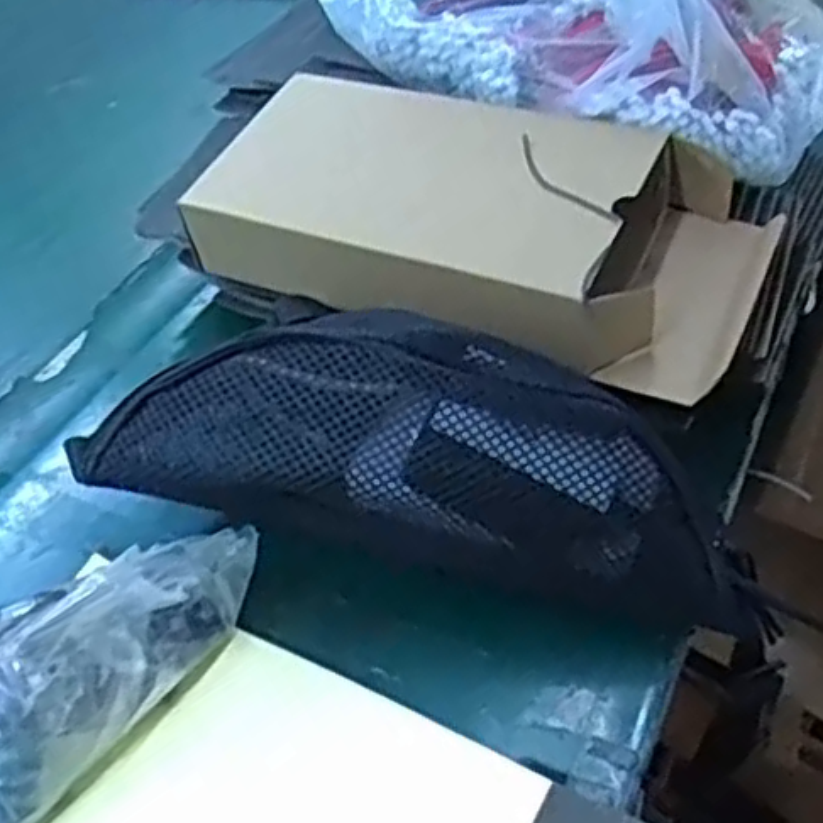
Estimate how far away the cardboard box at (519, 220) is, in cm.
55.2
